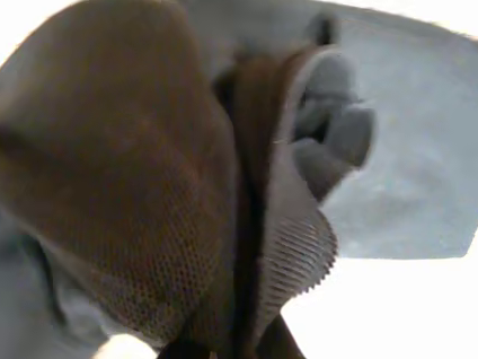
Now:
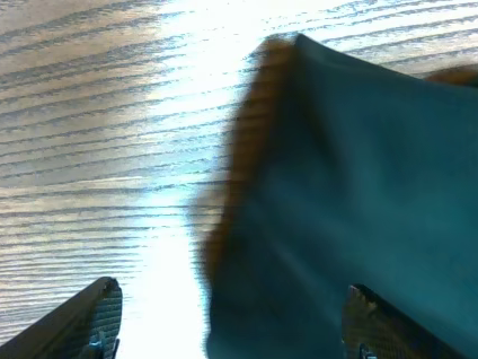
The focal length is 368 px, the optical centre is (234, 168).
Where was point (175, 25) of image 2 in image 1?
out of view
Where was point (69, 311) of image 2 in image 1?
on the gripper
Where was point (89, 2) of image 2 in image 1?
out of view
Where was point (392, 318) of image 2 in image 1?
on the gripper
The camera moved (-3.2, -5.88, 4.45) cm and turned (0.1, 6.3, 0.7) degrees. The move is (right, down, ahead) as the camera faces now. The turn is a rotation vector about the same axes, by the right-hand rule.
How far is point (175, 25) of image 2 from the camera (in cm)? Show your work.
Match in image 1: out of view, so can't triangulate
Depth by eye ≈ 15.6 cm
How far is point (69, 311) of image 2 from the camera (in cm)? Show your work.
Match in image 1: it moves with the camera, so can't triangulate
Depth by eye ≈ 7.2 cm
